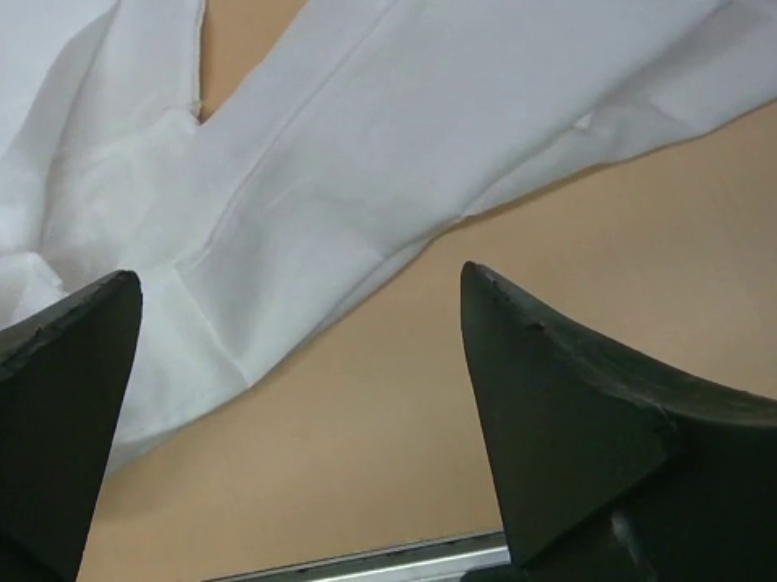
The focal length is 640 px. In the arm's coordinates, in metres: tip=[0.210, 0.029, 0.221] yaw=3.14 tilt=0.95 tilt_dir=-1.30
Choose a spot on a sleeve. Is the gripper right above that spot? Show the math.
Sleeve: pixel (446, 80)
Spot straight below the gripper: (450, 244)
Error right in the image ≈ 0.002 m
Error up in the image ≈ 0.085 m
Image right, in the arm's axes = (cos(yaw), sin(yaw)) = (cos(3.14), sin(3.14)) = (-1.000, 0.002)
Image up, in the arm's axes = (-sin(yaw), cos(yaw)) = (-0.002, -1.000)
Move = error right × image right + error up × image up = 0.002 × (-1.000, 0.002) + 0.085 × (-0.002, -1.000) = (-0.002, -0.085) m
New position = tip + move = (0.210, 0.029) + (-0.002, -0.085) = (0.208, -0.056) m
Distance to move = √((-0.002)² + (-0.085)²) = 0.085 m
Lined up (within 0.02 m)? 0.085 ≥ 0.02, so no
